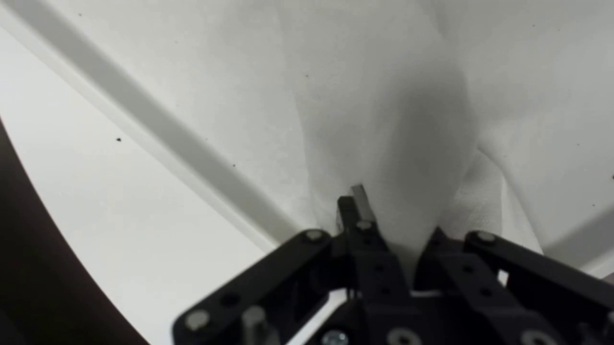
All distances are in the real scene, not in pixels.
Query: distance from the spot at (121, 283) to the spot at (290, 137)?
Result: Roughly 19 cm.
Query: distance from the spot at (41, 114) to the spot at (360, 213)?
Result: Roughly 23 cm.
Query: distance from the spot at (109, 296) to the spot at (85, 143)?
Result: Roughly 14 cm.
